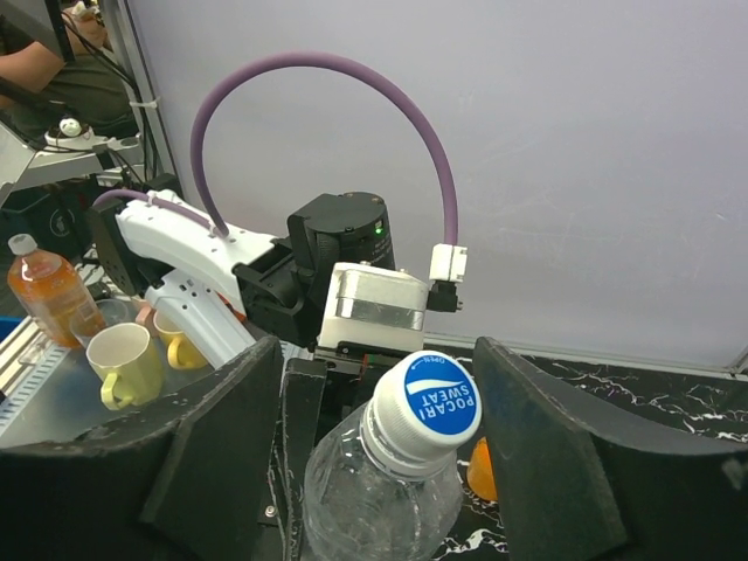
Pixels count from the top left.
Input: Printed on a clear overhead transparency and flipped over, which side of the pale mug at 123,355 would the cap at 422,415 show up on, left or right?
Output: Left
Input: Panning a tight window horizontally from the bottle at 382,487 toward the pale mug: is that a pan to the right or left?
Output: Left
